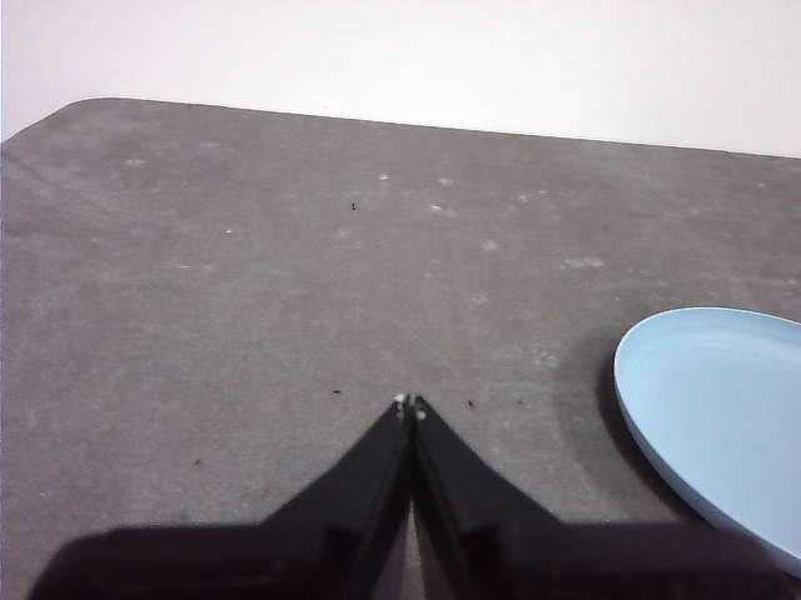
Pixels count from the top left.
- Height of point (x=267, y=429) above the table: 0.0 cm
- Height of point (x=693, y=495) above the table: 2.0 cm
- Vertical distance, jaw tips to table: 11.6 cm
